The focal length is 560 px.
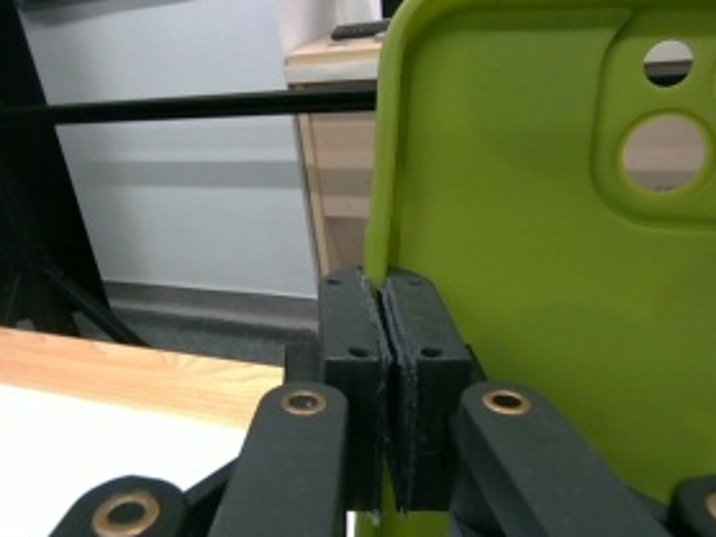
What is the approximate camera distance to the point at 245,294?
5.459 feet

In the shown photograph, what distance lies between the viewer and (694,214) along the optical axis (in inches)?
4.29

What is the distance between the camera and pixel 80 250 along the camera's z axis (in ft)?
4.696

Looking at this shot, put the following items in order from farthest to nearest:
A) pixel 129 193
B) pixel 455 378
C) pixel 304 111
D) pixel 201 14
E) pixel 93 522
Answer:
pixel 129 193
pixel 201 14
pixel 304 111
pixel 455 378
pixel 93 522

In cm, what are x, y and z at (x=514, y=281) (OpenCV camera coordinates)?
(3.1, 0.3, 11.5)

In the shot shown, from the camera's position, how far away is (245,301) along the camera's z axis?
1672 millimetres

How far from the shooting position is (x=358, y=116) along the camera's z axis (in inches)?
52.57

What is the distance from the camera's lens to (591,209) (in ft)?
0.369

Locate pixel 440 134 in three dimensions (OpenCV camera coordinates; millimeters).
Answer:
(16, -27, 113)

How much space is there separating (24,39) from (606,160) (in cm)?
147.8

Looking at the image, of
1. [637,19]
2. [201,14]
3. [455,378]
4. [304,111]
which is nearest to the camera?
[455,378]

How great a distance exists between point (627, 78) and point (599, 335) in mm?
49

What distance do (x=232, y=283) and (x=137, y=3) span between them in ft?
2.552

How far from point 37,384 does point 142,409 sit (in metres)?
0.124

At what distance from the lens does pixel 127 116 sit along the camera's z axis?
114.3cm

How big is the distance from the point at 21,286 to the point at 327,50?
1.005 meters

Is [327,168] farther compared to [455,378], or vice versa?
[327,168]

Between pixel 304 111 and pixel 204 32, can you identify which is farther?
pixel 204 32

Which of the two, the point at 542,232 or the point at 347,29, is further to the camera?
the point at 347,29

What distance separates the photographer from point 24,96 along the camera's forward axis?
50.04 inches

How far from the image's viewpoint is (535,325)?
0.117 m

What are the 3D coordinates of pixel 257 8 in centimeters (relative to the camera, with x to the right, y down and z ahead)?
(-22.5, -57.8, 123.8)
